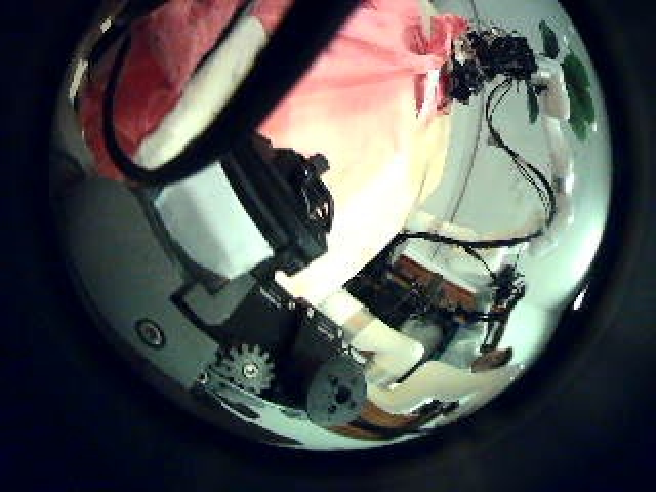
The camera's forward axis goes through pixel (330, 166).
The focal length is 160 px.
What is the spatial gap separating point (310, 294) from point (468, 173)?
134.5 cm

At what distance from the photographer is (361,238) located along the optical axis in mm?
305

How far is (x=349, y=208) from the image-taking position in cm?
24.1

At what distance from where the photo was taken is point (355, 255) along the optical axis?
31.6 centimetres

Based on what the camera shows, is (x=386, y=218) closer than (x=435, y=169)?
Yes

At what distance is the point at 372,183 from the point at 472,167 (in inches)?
48.05

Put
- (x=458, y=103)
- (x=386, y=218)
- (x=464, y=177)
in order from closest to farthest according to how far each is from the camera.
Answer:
(x=386, y=218) < (x=458, y=103) < (x=464, y=177)

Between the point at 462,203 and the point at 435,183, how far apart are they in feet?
2.531

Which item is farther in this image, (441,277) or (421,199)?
(421,199)

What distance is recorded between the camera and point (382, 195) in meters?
0.305

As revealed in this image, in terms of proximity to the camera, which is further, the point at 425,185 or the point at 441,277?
the point at 425,185

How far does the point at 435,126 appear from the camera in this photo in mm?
438

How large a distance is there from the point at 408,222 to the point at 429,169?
23.2cm

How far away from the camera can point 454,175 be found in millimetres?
1052

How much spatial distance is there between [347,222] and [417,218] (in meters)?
0.456

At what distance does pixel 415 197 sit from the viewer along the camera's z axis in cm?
48.1

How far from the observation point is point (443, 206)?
3.918 feet

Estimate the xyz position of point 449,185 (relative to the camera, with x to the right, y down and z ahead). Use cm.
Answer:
(101.3, 16.4, 110.3)

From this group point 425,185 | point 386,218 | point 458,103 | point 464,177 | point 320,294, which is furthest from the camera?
point 464,177

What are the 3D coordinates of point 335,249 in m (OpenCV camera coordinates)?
(0.008, 0.145, 0.252)

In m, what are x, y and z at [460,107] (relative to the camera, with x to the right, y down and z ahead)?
(0.926, -0.418, 0.852)

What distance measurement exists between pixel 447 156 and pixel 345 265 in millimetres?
1204

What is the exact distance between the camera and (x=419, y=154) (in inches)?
15.28
